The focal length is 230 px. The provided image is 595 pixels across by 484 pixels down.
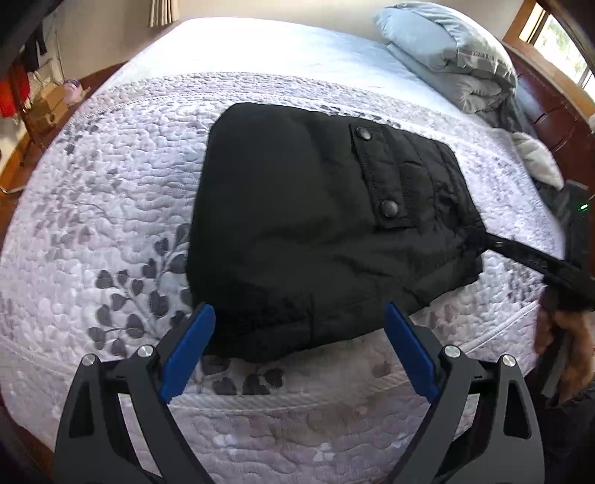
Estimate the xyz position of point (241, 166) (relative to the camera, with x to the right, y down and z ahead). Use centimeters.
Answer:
(-4.5, -6.1, 16.9)

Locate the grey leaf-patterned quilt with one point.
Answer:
(111,204)

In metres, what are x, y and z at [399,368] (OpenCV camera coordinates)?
(0.102, 0.126, 0.191)

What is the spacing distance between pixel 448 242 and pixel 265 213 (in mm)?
193

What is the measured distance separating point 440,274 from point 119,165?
39.8 centimetres

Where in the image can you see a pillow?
(446,63)

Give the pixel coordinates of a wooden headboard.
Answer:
(550, 111)

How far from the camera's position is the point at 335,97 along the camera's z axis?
16.43 inches

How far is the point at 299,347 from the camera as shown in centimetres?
13.7

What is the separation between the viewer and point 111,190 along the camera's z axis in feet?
0.66

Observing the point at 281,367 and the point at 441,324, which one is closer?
the point at 281,367

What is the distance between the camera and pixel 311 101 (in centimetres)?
38.6

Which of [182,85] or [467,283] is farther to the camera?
[182,85]

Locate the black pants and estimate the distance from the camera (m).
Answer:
[316, 223], 0.170 m

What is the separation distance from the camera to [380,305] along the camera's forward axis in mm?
158

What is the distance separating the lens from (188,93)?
32.5 cm

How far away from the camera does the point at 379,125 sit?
22.1 centimetres

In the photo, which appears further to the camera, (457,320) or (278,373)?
(457,320)

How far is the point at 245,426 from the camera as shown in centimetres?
14.0

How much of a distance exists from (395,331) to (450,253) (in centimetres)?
15.5

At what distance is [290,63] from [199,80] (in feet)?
0.83
